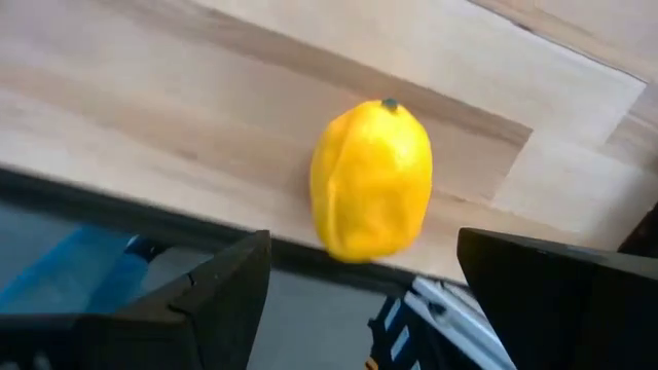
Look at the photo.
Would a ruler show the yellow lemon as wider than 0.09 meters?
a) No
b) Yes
a
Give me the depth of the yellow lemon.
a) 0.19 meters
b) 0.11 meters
b
